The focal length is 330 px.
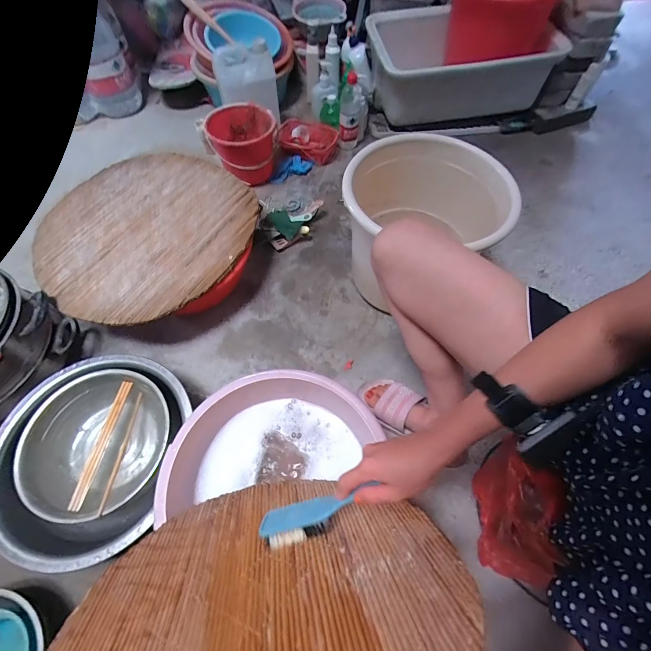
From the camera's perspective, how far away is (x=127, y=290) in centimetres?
71.3

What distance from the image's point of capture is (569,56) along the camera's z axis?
1156mm

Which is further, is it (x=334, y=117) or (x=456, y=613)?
(x=334, y=117)

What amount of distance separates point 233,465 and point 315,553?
0.258 metres

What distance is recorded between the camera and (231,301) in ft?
2.823

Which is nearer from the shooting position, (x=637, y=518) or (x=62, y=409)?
(x=637, y=518)

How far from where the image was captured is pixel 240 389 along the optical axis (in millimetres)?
614

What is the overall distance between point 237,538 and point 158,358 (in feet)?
1.583

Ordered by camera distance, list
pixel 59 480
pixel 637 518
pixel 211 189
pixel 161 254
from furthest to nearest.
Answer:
1. pixel 211 189
2. pixel 161 254
3. pixel 59 480
4. pixel 637 518

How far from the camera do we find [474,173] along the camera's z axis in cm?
71.6

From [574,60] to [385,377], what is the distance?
132.7 centimetres

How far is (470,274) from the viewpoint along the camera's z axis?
440 millimetres

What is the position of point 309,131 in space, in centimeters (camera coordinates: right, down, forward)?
(-5.6, -70.0, 120.5)

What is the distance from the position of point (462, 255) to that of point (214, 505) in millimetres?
524

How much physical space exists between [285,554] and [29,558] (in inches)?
17.40

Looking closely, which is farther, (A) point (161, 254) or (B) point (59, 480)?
(A) point (161, 254)

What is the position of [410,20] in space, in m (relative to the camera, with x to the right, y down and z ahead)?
(0.385, -1.386, 1.519)

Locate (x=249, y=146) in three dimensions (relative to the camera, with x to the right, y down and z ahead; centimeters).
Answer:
(-22.0, -52.0, 96.9)

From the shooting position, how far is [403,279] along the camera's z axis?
18.34 inches

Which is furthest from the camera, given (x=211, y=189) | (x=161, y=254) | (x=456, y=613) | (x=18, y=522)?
(x=211, y=189)

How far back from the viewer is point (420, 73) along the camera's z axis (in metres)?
1.120

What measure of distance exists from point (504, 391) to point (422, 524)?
0.206 m

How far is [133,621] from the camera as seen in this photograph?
1.137 feet
